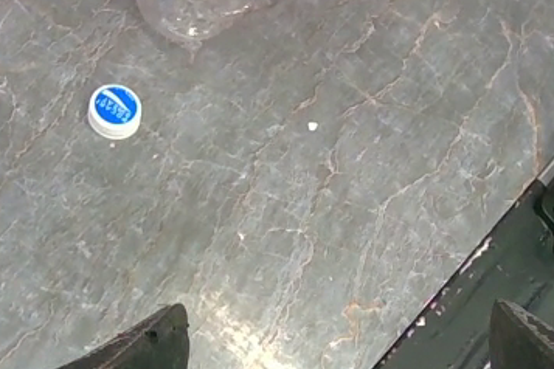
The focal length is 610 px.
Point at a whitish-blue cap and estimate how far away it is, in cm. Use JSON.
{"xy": [114, 109], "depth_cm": 36.2}
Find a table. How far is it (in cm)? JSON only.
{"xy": [353, 101], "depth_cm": 45.2}
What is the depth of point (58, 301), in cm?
34.0
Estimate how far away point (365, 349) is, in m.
0.41
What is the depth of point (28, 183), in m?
0.35
